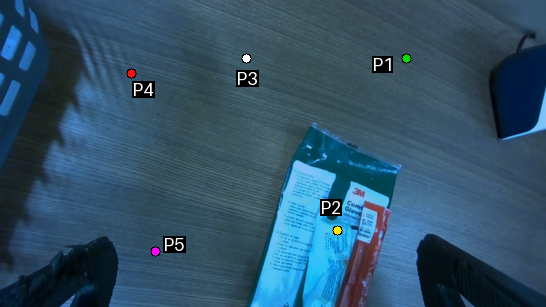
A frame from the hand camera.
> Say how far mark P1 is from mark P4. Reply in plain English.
Approximately 33.3 cm.
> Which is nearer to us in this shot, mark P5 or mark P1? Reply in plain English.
It's mark P5.
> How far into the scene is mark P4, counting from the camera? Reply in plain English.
I'd say 27.2 cm.
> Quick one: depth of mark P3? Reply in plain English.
I'd estimate 30.6 cm.
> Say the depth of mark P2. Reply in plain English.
Its depth is about 29.0 cm.
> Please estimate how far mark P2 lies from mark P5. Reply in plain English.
Close to 18.4 cm.
